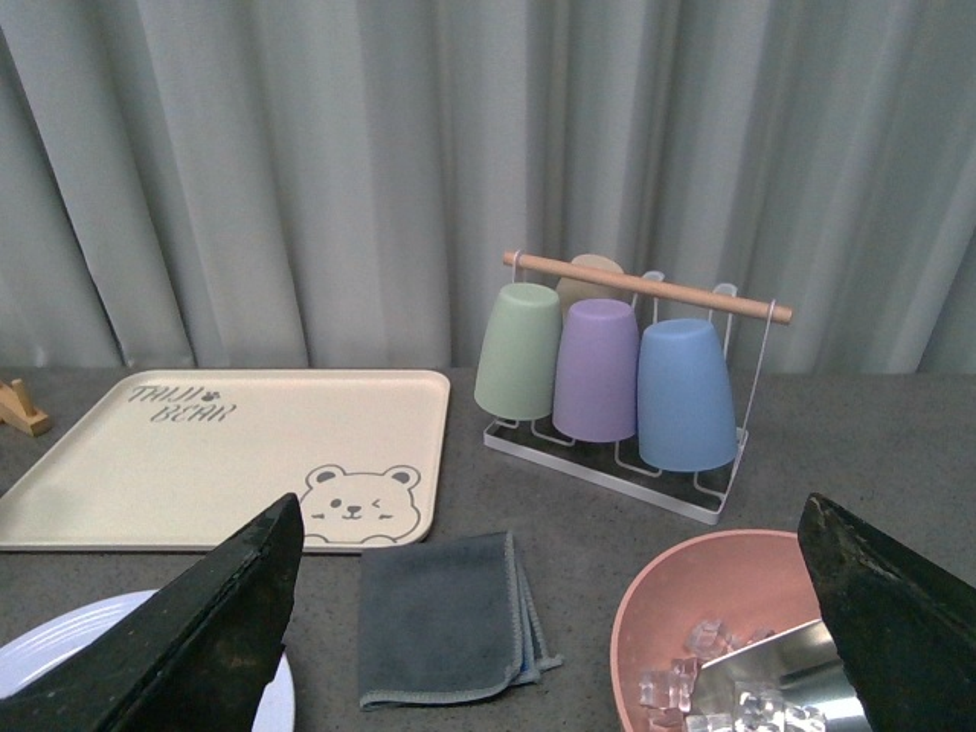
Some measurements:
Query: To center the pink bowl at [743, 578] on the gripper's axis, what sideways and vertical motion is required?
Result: Right: 15.1 centimetres, down: 23.2 centimetres
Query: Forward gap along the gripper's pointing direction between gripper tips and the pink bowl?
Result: 18.8 centimetres
